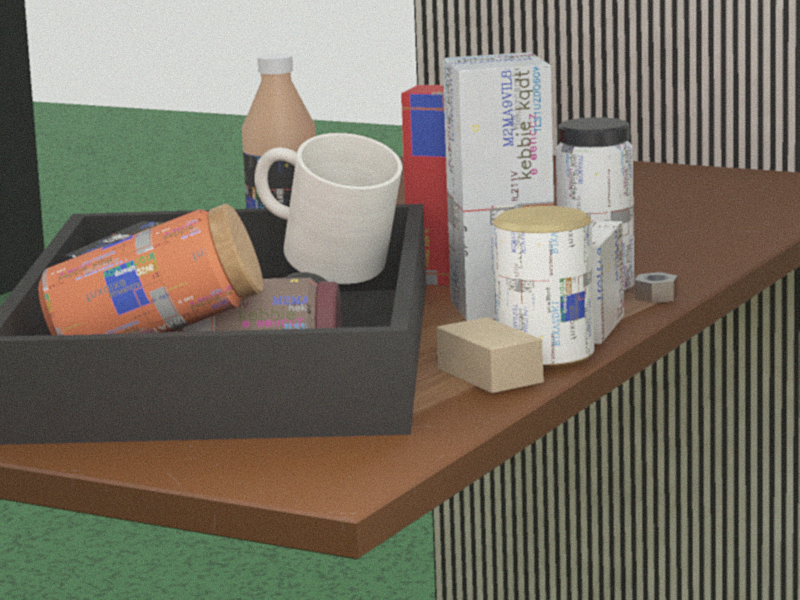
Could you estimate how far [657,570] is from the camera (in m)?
2.616

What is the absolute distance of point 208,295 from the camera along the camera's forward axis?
1.642 m

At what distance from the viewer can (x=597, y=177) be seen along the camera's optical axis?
192.0 centimetres

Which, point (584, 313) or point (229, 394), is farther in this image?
point (584, 313)

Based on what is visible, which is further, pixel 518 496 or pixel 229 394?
pixel 518 496

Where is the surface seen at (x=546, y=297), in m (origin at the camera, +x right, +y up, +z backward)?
(0.109, 0.002, -1.743)

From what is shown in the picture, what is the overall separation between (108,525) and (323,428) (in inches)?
86.66

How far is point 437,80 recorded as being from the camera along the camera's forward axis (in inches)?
102.43

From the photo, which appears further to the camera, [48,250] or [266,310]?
[48,250]

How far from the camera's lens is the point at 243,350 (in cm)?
161.8

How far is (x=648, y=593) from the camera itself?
2.628 meters

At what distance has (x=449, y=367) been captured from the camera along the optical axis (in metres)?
1.753

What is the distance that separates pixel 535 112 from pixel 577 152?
0.241 feet

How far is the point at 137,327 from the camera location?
165.1 cm

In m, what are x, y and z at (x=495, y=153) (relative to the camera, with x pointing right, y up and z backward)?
(0.076, 0.116, -1.866)

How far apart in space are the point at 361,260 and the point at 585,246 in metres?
0.198

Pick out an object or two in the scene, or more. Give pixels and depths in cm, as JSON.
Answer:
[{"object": "box", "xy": [490, 354], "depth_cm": 169.7}, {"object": "jar", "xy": [155, 278], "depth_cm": 163.7}]

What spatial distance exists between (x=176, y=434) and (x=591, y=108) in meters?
0.999
